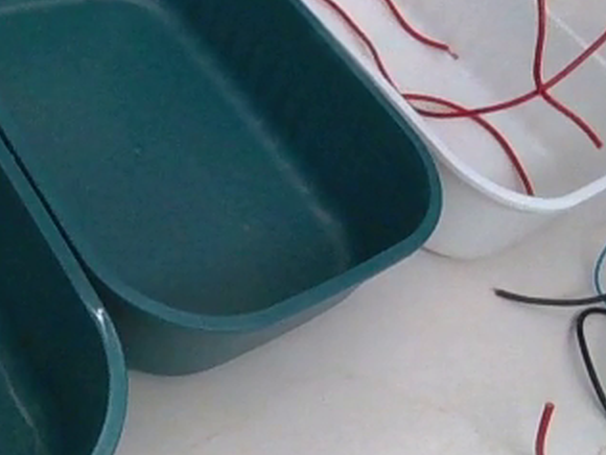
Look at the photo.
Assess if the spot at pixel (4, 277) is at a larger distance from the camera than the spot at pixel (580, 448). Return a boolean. False
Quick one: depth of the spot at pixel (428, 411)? Around 0.331 m.
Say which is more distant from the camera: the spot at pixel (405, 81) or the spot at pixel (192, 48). Probably the spot at pixel (405, 81).
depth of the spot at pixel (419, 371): The depth is 0.342 m.
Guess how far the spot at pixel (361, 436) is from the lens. 0.311 m, roughly.
